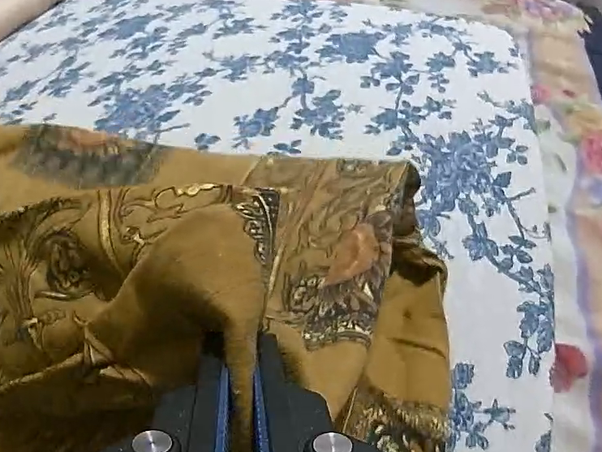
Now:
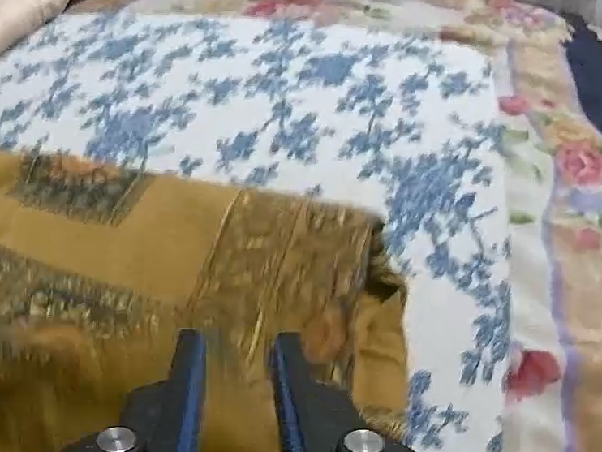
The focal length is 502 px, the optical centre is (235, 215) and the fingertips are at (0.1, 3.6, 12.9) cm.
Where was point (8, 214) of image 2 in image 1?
[13, 187]
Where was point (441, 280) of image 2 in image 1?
[481, 263]
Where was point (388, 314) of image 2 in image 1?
[426, 299]
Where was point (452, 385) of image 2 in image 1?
[497, 377]
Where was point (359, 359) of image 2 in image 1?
[395, 349]
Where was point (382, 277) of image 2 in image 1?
[417, 259]
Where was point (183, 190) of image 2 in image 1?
[201, 160]
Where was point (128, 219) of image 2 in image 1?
[143, 193]
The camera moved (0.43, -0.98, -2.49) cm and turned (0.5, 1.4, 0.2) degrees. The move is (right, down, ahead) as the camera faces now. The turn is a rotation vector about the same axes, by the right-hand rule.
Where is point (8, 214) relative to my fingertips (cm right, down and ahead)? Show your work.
Match in image 1: (13, 187)
Lens distortion: too large to triangulate
Depth ≈ 30.2 cm
Right of the camera ≈ -14.7 cm
Down from the camera ≈ -0.1 cm
Offset = (right, down, depth) − fingertips = (-14.7, -0.1, 30.2) − (0.1, 3.6, 12.9) = (-14.8, -3.7, 17.3) cm
Between the fingers? no
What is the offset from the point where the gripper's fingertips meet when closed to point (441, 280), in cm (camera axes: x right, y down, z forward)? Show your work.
Match in image 1: (481, 263)
Lens distortion: too large to triangulate
Depth ≈ 25.4 cm
Right of the camera ≈ 11.2 cm
Down from the camera ≈ 3.5 cm
Offset = (right, down, depth) − fingertips = (11.2, 3.5, 25.4) − (0.1, 3.6, 12.9) = (11.1, -0.1, 12.5) cm
Between the fingers? no
